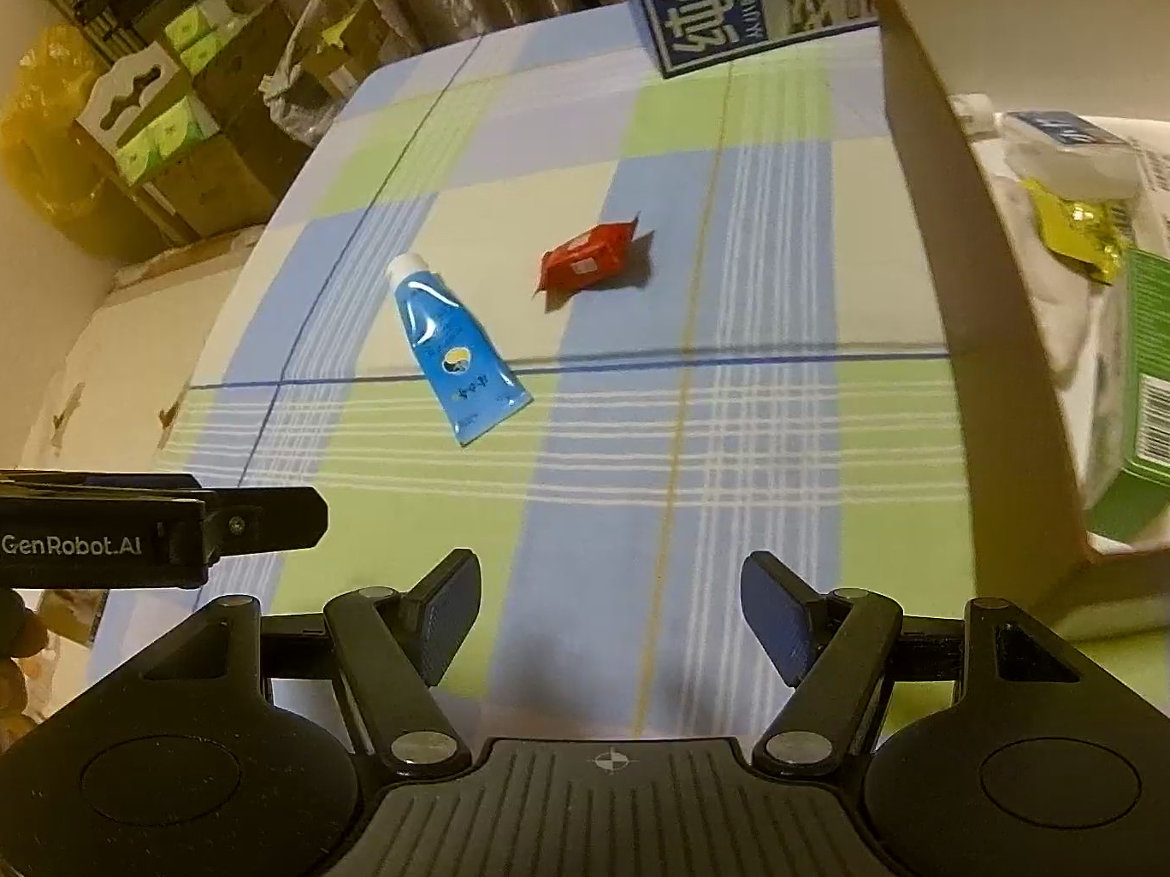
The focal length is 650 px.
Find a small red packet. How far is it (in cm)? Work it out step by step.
Position in the image: (591, 261)
Opposite edges: (537, 285), (634, 237)
Size in pixels = sqrt((634 - 537)^2 + (285 - 237)^2) = 108 px
Real size ≈ 6.1 cm
Distance = focal length * real size / size in pixels = 650 * 6.1 / 108 = 36.7 cm
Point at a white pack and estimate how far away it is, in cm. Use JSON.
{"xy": [1071, 147], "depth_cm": 24.4}
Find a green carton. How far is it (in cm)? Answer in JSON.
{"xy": [1148, 408], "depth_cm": 17.5}
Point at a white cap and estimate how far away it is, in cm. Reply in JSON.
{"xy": [407, 267], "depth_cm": 38.7}
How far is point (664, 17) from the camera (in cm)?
41.3
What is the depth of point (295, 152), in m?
1.113
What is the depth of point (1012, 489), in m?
0.174
